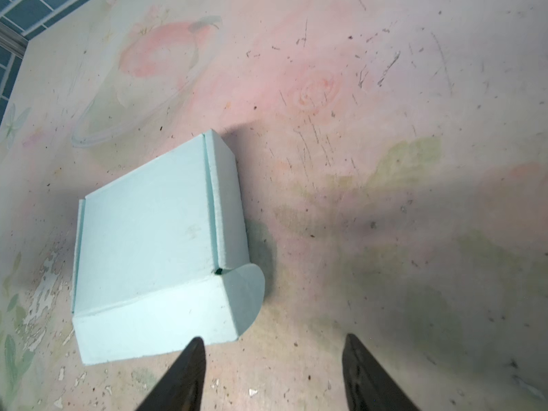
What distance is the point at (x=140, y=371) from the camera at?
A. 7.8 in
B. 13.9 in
A
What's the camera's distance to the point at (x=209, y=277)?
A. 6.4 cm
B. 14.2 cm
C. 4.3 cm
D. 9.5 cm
B
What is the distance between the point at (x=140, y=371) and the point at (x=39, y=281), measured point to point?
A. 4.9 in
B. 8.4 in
B
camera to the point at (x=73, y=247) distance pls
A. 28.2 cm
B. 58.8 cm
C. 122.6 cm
A
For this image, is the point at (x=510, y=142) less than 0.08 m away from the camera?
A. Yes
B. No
B
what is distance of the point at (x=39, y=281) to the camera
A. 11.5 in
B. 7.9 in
A
